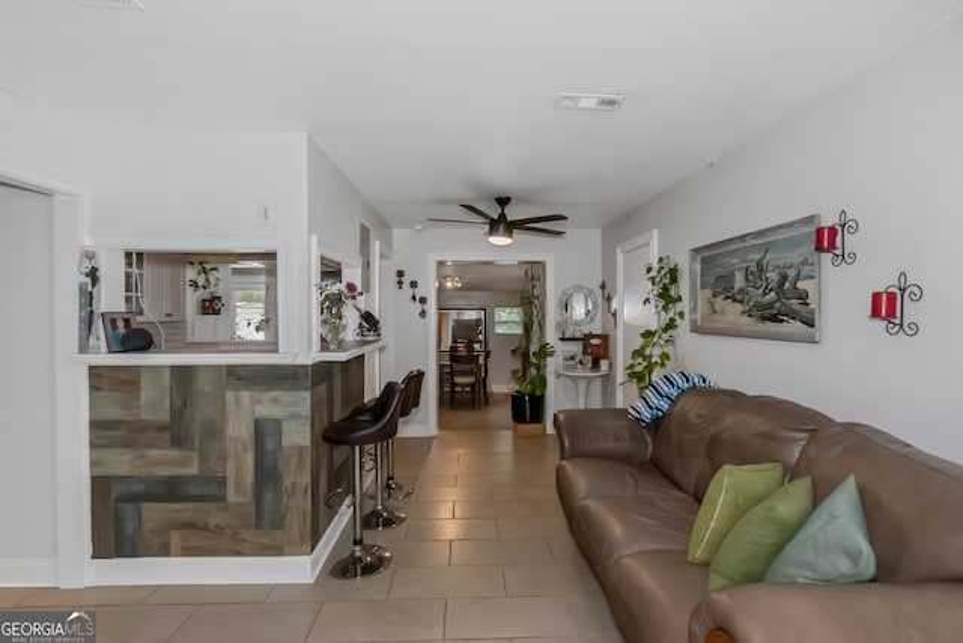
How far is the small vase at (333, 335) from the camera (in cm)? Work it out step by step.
Edge pixels: (332, 316), (332, 350)
Actual size ≈ 20.5 cm
Size in pixels = 350 - 316 = 34 px
Focal length ≈ 490 px
Distance from the camera = focal length × actual size / size in pixels = 490 × 20.5 / 34 = 295.4 cm
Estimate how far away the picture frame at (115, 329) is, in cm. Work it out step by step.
Edge pixels: (117, 311), (117, 351)
Actual size ≈ 20.9 cm
Size in pixels = 351 - 311 = 40 px
Distance from the camera = focal length × actual size / size in pixels = 490 × 20.9 / 40 = 256.0 cm
